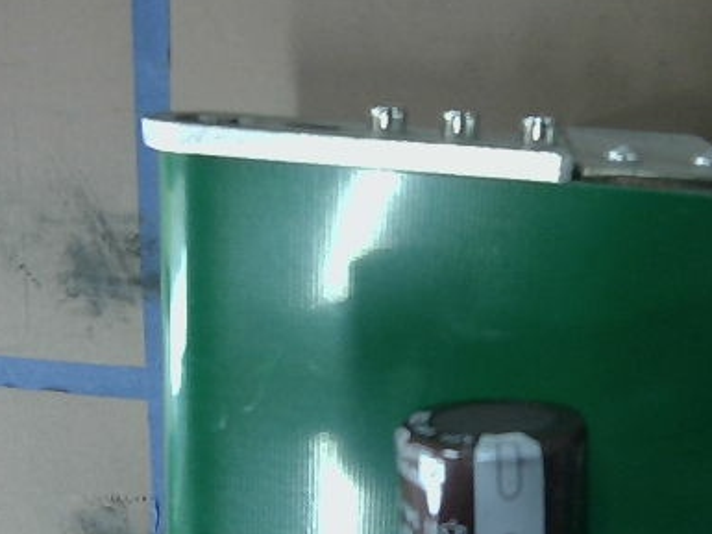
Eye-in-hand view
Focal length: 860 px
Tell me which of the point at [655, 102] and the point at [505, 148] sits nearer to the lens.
That's the point at [505, 148].

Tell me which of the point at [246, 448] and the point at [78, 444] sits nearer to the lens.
That's the point at [246, 448].

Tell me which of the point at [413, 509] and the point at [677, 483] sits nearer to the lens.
That's the point at [413, 509].

